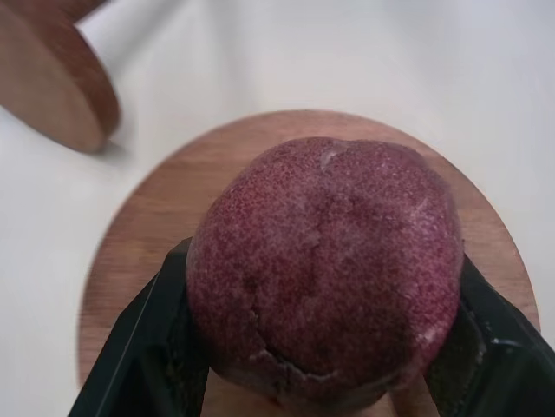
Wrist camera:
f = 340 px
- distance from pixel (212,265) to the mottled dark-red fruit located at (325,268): 0.020 meters
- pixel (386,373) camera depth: 0.056 meters
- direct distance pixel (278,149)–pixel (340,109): 0.098 meters
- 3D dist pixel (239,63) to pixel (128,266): 0.116 meters
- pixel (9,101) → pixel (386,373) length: 0.190 meters
